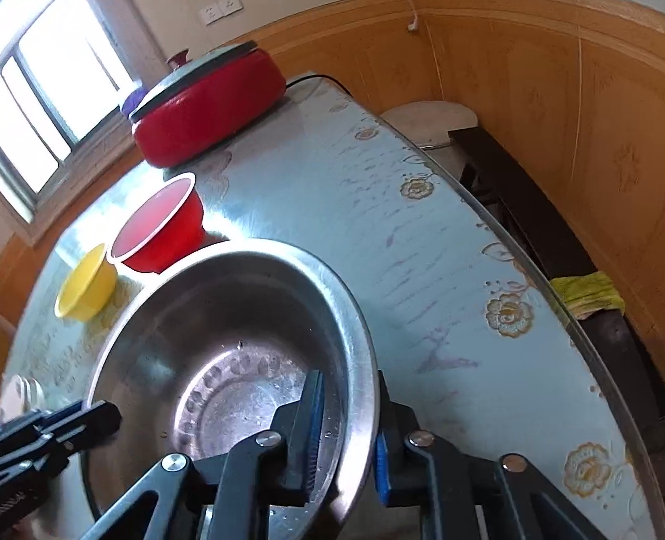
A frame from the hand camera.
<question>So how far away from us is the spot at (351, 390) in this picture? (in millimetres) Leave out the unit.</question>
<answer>92</answer>
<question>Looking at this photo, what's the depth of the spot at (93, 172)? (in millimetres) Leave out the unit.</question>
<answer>1169</answer>
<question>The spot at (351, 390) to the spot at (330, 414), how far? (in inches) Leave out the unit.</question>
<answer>2.1</answer>
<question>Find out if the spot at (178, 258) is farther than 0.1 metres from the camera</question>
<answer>Yes</answer>
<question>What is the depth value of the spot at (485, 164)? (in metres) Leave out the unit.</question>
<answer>0.754</answer>
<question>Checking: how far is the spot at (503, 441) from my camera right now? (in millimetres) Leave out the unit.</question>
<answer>106</answer>
